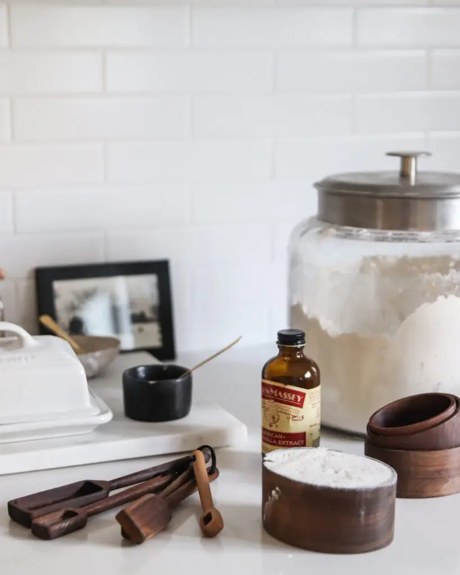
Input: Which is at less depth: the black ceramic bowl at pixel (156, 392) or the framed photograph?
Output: The black ceramic bowl.
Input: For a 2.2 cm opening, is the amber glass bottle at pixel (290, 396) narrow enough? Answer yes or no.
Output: No.
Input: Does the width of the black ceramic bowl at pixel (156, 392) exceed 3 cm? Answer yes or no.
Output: Yes.
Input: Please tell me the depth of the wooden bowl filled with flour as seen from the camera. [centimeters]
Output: 99 cm.
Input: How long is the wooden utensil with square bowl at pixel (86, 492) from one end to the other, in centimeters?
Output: 17 cm.
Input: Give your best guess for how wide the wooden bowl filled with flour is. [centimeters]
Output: 10 cm.
